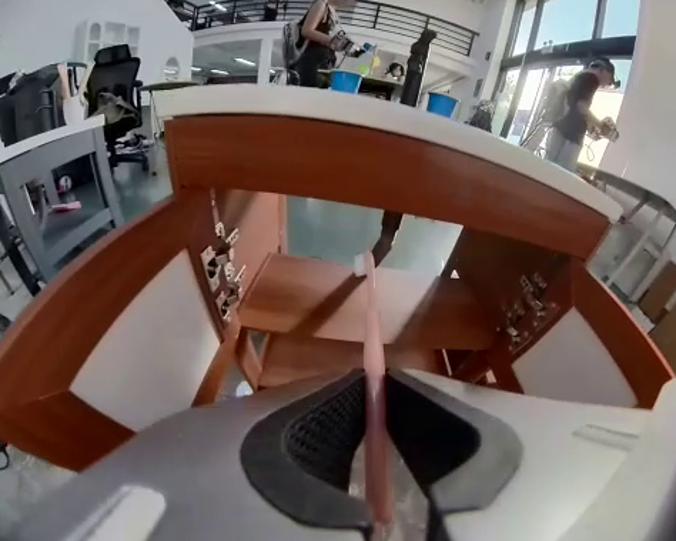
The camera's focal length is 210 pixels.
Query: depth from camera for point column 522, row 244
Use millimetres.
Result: 329 mm.
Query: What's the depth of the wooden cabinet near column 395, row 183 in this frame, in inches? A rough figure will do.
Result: 7 in.
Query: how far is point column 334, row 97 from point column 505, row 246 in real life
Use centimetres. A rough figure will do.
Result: 45 cm.
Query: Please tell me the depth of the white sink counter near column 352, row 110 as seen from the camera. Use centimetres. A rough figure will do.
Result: 15 cm.
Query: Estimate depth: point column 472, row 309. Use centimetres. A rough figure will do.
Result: 44 cm.
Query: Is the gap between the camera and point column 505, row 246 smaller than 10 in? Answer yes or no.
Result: No.
